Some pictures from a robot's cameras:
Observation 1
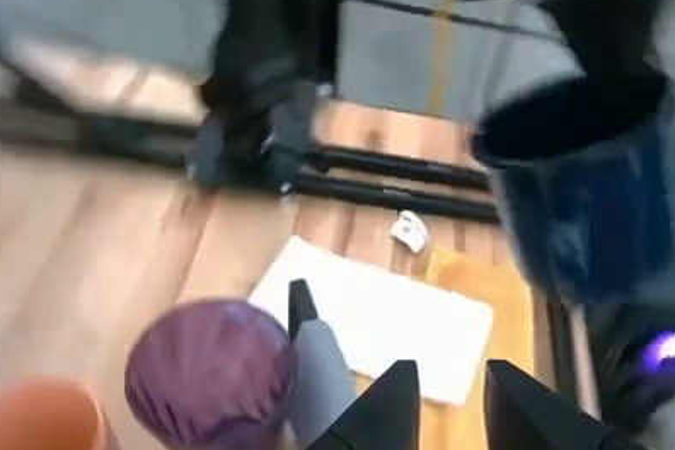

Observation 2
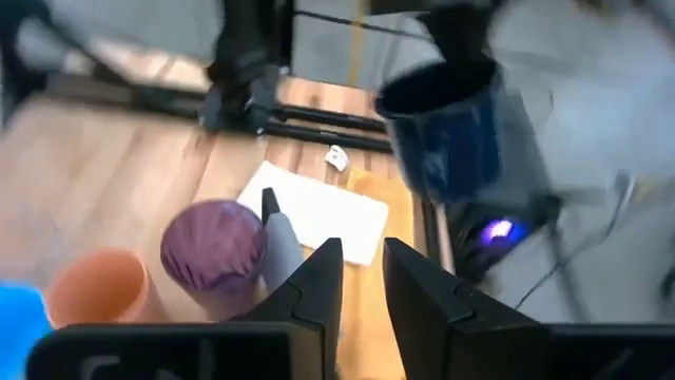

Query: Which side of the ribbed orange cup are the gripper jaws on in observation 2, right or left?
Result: right
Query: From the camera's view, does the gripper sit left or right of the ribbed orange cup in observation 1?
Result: right
